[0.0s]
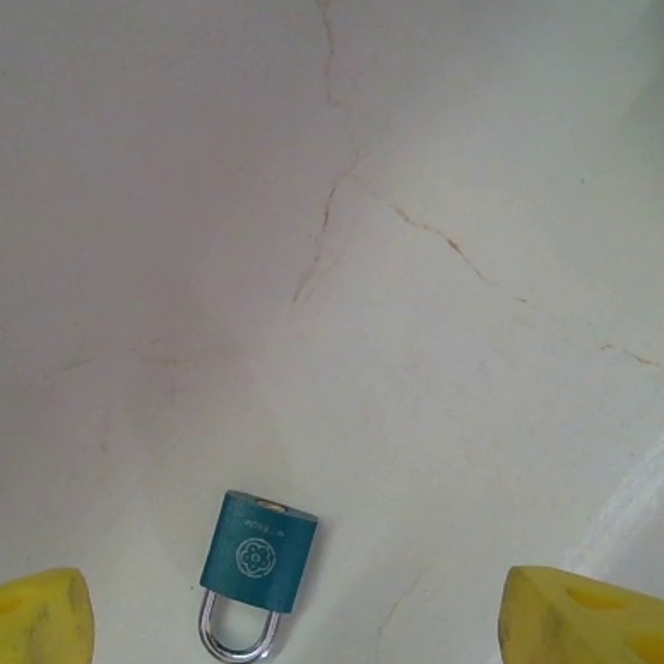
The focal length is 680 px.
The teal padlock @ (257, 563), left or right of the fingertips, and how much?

left: 0.8 centimeters

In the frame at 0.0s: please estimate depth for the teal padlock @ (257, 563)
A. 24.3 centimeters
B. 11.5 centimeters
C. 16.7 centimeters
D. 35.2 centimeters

C

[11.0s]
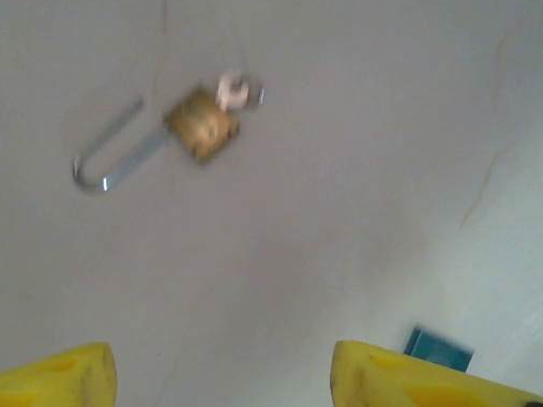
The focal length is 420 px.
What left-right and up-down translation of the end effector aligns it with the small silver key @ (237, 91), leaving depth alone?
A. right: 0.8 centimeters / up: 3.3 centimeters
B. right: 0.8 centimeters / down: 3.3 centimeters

A

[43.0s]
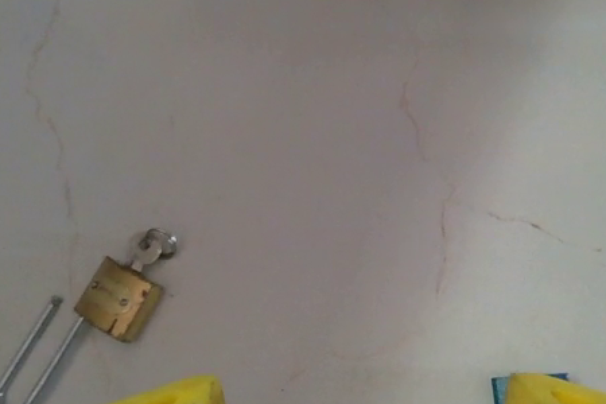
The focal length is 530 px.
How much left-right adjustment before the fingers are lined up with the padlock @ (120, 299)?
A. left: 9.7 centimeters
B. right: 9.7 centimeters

A

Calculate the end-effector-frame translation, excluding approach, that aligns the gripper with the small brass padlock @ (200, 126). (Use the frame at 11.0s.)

left: 1.0 centimeters / up: 2.0 centimeters

